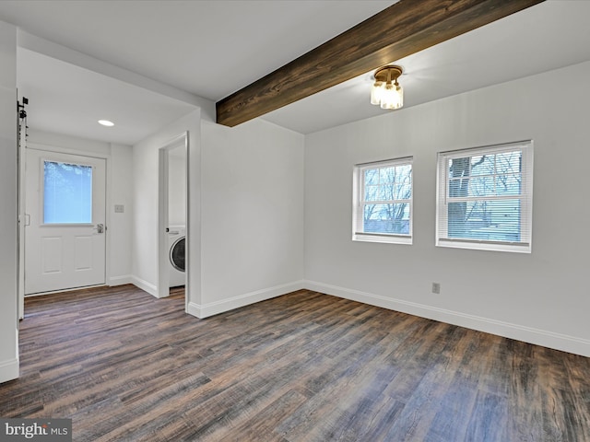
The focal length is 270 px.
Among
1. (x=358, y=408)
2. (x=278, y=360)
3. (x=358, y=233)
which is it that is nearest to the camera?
(x=358, y=408)

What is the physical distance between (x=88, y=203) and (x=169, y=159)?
1.47 meters

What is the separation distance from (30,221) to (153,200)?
168 centimetres

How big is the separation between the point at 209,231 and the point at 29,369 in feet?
5.90

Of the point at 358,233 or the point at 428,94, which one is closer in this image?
the point at 428,94

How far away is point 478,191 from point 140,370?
3.51 metres

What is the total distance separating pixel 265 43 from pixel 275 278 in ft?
9.45

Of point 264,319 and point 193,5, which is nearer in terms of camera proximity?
point 193,5

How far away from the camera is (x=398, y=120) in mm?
3365

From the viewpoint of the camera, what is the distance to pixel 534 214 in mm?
2527

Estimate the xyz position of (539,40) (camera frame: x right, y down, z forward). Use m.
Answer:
(1.80, -1.33, 2.02)

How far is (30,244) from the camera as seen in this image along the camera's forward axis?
12.7ft

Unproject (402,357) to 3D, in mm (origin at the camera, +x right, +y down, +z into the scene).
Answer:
(882, 1125, 2258)

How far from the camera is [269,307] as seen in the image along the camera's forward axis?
3521mm

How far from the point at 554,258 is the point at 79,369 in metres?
4.00

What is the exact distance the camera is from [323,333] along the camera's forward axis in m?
2.73

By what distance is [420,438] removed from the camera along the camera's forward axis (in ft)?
4.72

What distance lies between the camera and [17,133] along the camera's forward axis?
2.04 metres

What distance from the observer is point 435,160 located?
309 cm

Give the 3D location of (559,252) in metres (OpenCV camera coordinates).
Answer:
(2.31, 0.28, 2.41)

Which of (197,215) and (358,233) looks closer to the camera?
(197,215)

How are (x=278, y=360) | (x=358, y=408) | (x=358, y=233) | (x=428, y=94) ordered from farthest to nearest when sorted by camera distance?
(x=358, y=233), (x=428, y=94), (x=278, y=360), (x=358, y=408)

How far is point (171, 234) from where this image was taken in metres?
4.21
